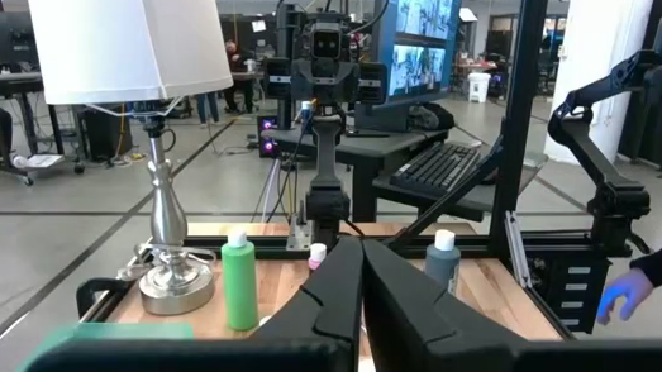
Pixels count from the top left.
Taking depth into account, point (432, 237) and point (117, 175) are 299.4 centimetres apart.
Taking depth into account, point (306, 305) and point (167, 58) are 48.3 centimetres apart.
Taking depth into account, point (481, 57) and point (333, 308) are 509.3 centimetres apart.
